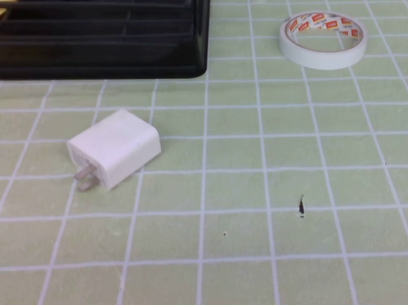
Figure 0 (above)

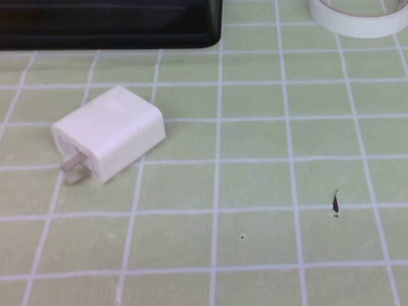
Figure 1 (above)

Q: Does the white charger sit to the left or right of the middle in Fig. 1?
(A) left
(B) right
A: (A) left
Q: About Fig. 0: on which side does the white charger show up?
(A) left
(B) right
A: (A) left
